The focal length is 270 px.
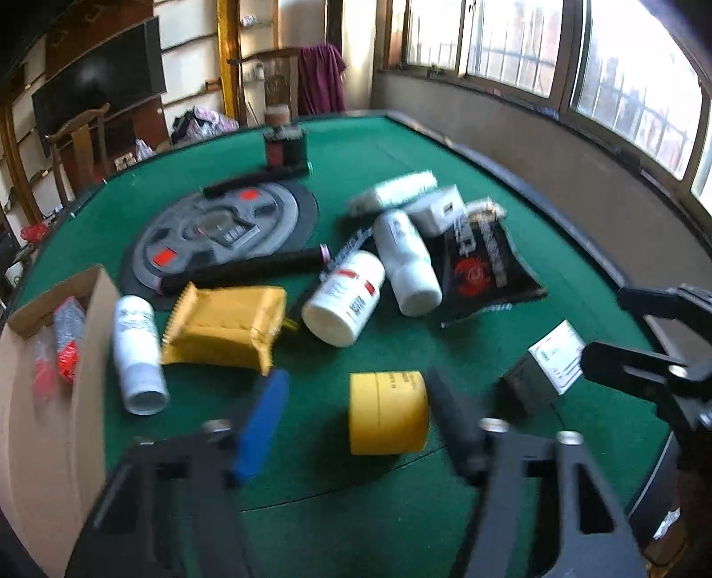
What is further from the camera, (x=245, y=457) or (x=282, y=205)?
(x=282, y=205)

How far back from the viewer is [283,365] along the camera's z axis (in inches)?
6.03

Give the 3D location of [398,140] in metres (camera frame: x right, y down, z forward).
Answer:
(0.080, -0.292, 0.437)

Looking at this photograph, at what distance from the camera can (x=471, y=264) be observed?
0.166m

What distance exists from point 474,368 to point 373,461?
8.2cm

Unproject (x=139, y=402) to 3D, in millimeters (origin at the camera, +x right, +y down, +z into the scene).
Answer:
(-123, 59, 112)

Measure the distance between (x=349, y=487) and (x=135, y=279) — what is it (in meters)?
0.244

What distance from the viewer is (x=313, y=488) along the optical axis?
0.109 meters

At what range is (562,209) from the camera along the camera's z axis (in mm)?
775

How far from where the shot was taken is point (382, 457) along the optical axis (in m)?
0.120

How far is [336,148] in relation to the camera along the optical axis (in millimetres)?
392

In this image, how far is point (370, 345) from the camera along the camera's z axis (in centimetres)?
16.4

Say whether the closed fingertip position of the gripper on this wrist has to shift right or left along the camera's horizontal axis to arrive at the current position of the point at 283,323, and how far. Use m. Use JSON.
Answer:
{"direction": "left", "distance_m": 0.043}

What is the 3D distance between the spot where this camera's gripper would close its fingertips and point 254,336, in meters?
0.054

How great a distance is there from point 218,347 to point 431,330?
129 millimetres

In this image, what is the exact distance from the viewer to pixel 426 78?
1.129 m

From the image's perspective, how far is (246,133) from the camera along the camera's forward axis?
485 millimetres

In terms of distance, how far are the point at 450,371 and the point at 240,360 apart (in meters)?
0.120

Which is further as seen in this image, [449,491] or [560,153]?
[560,153]

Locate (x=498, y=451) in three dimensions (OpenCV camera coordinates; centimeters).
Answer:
(3.9, 4.2, 5.9)

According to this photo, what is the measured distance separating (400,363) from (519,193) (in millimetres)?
327

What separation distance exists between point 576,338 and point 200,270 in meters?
0.263

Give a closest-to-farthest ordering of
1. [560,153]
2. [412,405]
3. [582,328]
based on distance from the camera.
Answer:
[412,405], [582,328], [560,153]

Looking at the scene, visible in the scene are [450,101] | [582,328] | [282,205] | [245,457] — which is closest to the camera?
[245,457]

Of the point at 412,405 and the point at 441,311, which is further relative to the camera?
the point at 441,311

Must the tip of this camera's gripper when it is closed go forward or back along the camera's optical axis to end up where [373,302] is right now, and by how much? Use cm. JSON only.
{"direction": "forward", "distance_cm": 2.7}

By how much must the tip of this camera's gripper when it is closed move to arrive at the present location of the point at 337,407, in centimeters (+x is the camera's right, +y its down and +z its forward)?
(-0.9, 2.3, 0.8)
